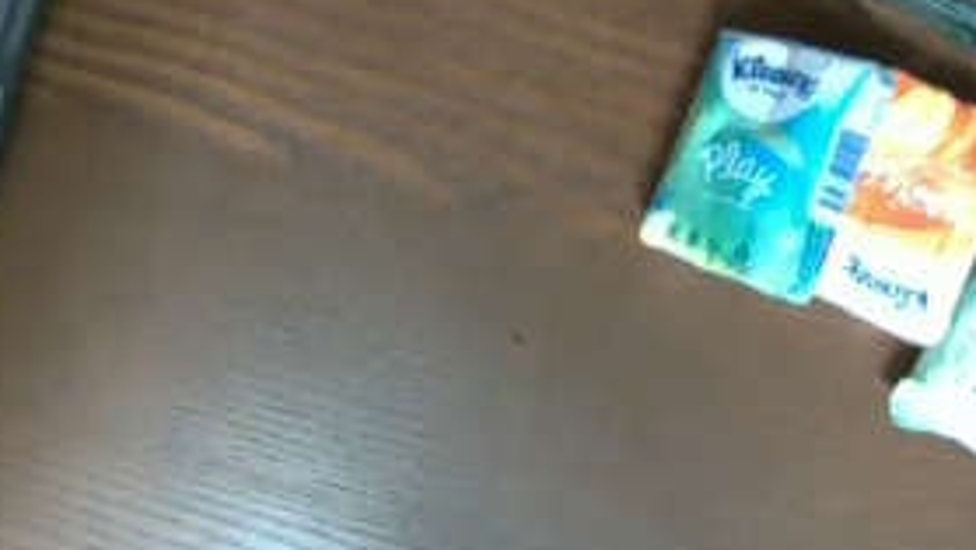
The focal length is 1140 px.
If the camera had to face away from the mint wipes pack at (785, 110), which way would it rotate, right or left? Left
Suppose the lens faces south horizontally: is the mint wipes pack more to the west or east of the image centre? West
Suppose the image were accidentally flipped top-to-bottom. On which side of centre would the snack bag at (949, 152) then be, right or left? Right
